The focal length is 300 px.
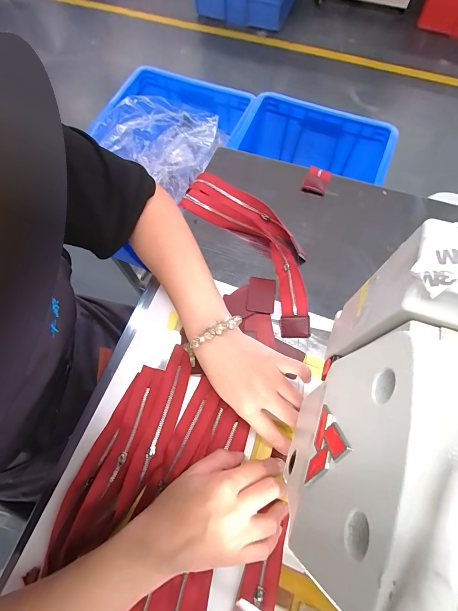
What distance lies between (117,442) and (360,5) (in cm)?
283.8

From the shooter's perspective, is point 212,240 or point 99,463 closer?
point 99,463

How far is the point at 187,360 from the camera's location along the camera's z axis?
355 mm

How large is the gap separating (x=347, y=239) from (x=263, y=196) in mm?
134

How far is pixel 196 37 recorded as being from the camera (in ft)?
7.059

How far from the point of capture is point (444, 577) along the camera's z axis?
70mm

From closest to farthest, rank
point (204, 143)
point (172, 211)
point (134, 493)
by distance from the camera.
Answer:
point (134, 493)
point (172, 211)
point (204, 143)

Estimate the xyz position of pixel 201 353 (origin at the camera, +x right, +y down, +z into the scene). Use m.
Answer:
(-0.028, 0.049, 0.302)

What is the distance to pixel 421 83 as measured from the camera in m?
1.808

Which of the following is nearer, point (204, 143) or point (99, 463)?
point (99, 463)

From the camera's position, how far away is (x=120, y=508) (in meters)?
0.300

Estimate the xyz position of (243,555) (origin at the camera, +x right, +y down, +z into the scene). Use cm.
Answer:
(1.3, 21.0, 24.8)

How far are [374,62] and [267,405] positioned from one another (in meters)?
2.407

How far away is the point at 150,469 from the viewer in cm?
31.8

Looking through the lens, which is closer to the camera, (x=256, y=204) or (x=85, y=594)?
(x=85, y=594)

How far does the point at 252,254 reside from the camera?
42.0 cm

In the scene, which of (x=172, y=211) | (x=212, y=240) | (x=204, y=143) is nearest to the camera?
(x=172, y=211)

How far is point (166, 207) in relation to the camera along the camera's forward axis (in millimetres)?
359

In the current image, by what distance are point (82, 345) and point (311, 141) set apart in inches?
32.02

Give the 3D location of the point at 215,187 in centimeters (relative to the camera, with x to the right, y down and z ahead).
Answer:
(-2.1, -17.7, 44.7)

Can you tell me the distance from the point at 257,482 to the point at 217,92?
0.926 metres

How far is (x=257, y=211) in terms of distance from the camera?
430mm

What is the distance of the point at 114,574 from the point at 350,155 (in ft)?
3.201
